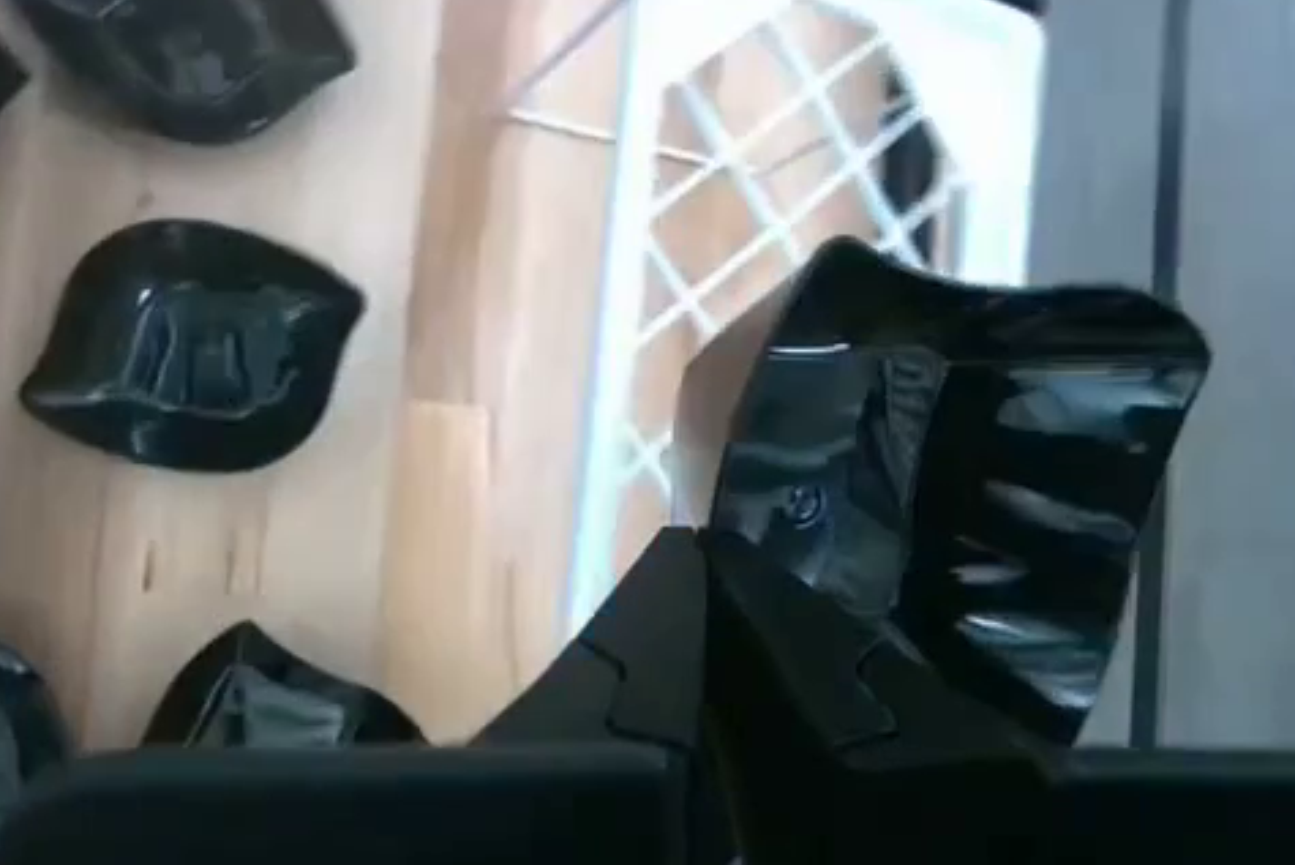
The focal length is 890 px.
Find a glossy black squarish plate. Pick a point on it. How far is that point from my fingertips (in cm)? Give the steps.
Where the fingertips would meet: at (701, 565), depth: about 10.9 cm
Glossy black squarish plate: at (184, 377), depth: about 30.3 cm
Forward = object depth - fingertip depth = 30.3 - 10.9 = 19.4 cm
Right of the fingertips: about -15.9 cm
Down from the fingertips: about -3.1 cm
Straight-line distance = sqrt(forward^2 + right^2 + down^2) = sqrt(19.4^2 + (-15.9)^2 + (-3.1)^2) = 25.3 cm
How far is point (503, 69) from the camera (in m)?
0.374
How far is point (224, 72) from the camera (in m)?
0.313
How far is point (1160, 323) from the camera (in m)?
0.120
